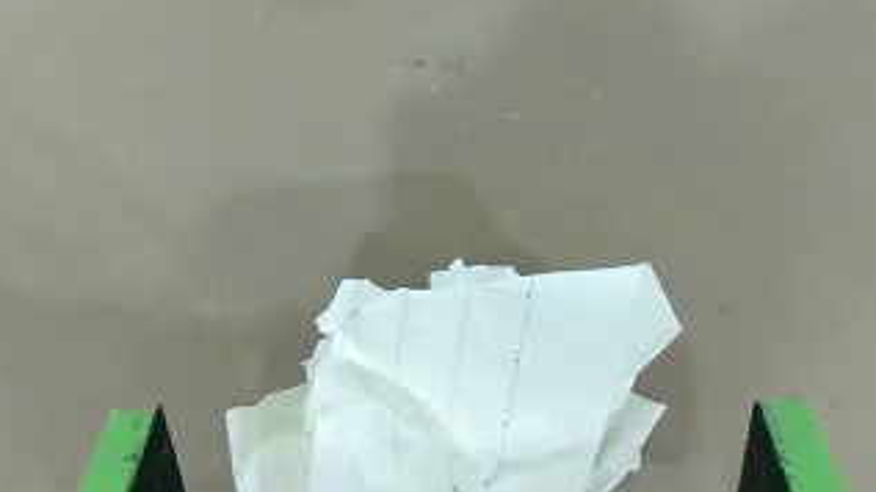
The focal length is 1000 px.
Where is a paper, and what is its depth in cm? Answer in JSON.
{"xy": [460, 418], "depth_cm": 12.5}
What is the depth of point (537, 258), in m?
0.153
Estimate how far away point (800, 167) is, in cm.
14.7
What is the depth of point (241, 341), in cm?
16.0
